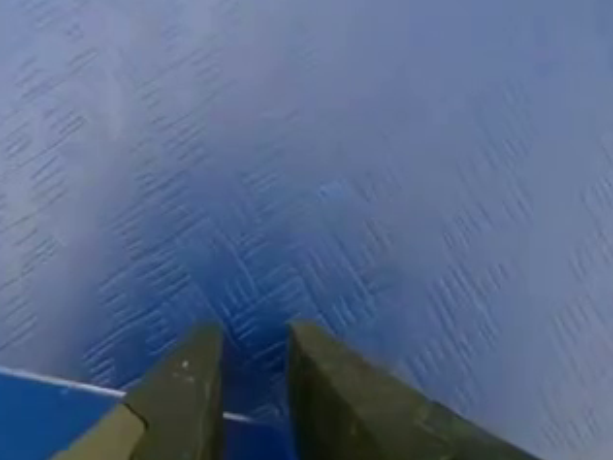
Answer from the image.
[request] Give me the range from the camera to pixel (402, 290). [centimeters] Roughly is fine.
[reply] Somewhere near 11 centimeters.
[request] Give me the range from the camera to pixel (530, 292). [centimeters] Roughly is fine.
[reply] Somewhere near 12 centimeters.
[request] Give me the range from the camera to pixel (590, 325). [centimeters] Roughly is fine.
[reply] Somewhere near 12 centimeters.
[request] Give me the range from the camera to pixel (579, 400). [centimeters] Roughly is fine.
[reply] Somewhere near 12 centimeters.
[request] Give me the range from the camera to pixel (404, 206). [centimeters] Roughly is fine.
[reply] Somewhere near 11 centimeters.
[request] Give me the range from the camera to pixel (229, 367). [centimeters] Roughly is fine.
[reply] Somewhere near 11 centimeters.
